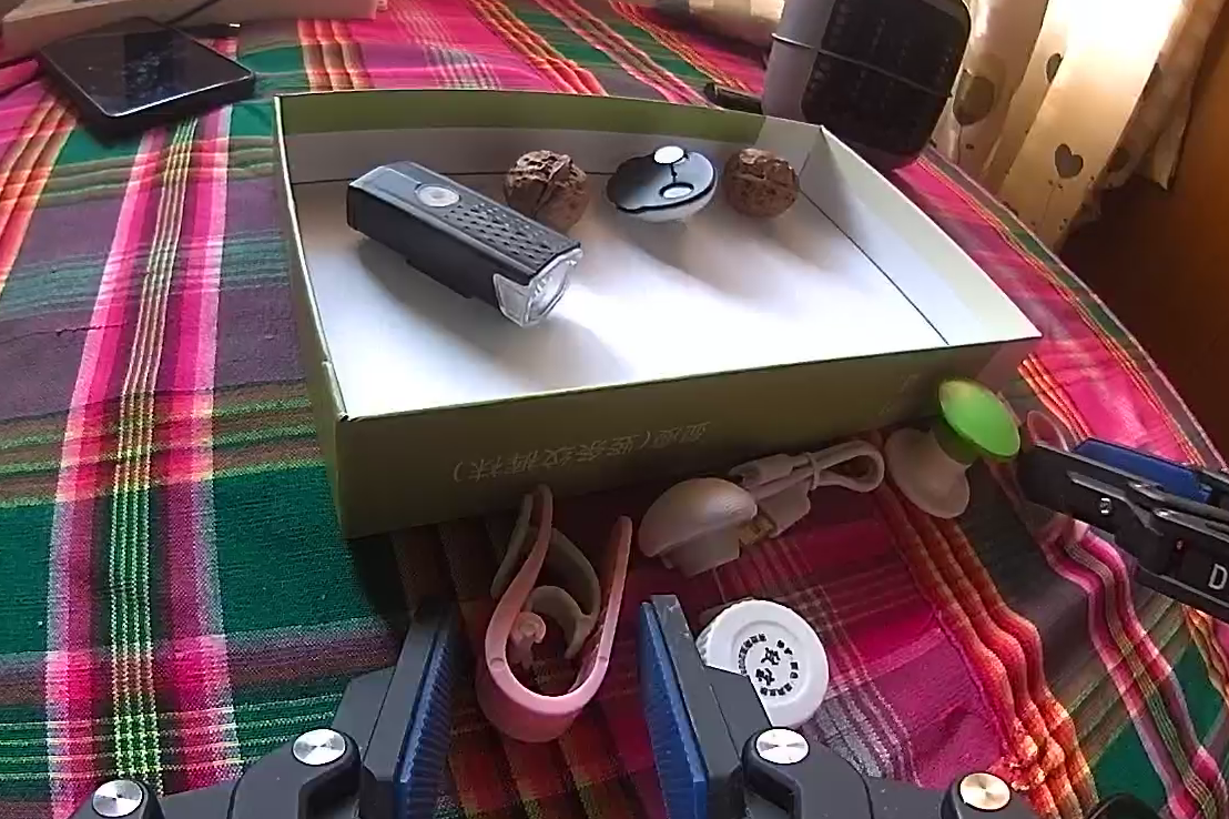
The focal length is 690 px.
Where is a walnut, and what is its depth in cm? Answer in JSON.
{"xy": [544, 182], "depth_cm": 20.7}
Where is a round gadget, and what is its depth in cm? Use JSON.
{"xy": [667, 182], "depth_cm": 23.3}
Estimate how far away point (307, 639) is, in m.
0.122
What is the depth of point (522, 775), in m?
0.114
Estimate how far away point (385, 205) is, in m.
0.181
